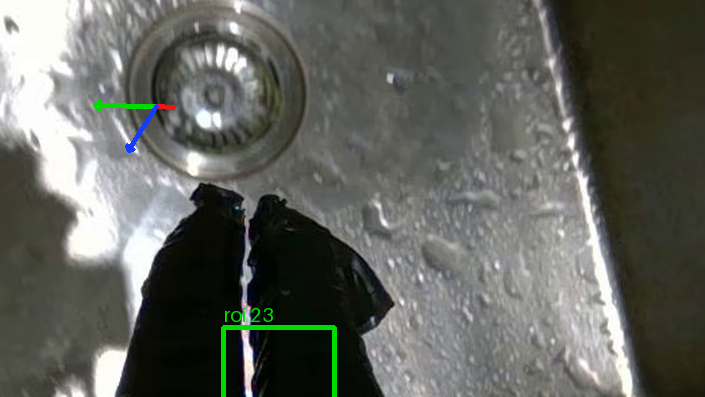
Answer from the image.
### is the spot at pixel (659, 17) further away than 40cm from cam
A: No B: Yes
B: Yes

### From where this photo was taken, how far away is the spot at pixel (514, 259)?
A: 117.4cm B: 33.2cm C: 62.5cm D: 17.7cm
C: 62.5cm

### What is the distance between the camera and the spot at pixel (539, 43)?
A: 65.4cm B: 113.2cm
A: 65.4cm

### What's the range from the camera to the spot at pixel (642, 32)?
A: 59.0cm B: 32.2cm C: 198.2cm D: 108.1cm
A: 59.0cm

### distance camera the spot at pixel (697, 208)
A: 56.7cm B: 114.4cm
A: 56.7cm

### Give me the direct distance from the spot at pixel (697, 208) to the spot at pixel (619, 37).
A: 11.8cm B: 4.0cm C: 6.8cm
A: 11.8cm

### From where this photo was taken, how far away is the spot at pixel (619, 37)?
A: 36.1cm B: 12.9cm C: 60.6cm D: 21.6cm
C: 60.6cm

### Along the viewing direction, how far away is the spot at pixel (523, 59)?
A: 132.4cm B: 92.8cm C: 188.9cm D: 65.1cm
D: 65.1cm

